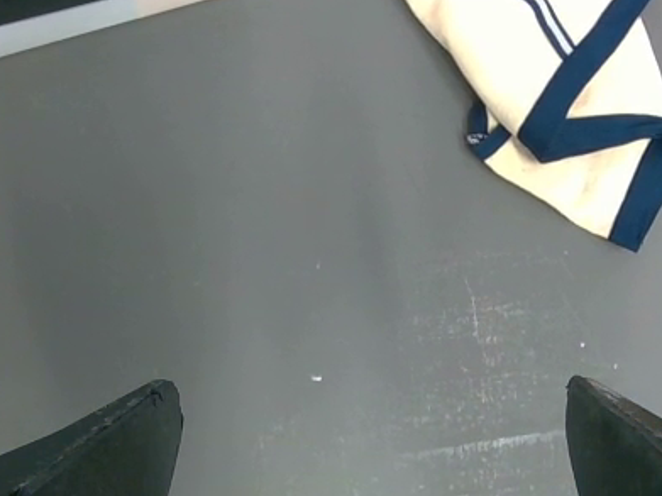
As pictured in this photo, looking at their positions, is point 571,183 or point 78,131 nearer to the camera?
point 78,131

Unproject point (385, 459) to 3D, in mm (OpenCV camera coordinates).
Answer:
(25, 96, 293)

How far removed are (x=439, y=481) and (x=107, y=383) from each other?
6.04 inches

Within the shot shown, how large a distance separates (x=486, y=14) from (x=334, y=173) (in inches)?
3.72

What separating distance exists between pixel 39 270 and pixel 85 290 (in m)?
0.019

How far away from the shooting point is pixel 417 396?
0.973 ft

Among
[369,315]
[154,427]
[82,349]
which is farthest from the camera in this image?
[369,315]

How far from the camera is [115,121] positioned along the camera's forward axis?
0.281 metres

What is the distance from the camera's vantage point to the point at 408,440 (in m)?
0.295

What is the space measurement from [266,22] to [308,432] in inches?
7.00

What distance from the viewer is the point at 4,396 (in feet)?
0.877

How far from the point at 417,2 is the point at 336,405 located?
0.180 meters

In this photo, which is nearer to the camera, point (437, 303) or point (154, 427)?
point (154, 427)

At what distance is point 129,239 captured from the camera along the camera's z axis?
0.279m

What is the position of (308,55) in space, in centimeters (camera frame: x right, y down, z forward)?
(-0.9, -8.3, 29.6)

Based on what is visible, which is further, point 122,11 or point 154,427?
point 122,11

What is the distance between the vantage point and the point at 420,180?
30.2cm

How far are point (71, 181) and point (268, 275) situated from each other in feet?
0.287

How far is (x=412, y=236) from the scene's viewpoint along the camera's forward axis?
0.300 meters

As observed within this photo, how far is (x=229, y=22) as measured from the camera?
29.0cm

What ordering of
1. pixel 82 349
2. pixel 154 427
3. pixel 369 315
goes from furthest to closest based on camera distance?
1. pixel 369 315
2. pixel 82 349
3. pixel 154 427

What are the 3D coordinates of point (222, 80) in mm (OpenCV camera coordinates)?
(-45, -70, 289)

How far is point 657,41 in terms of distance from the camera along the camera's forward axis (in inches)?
12.86
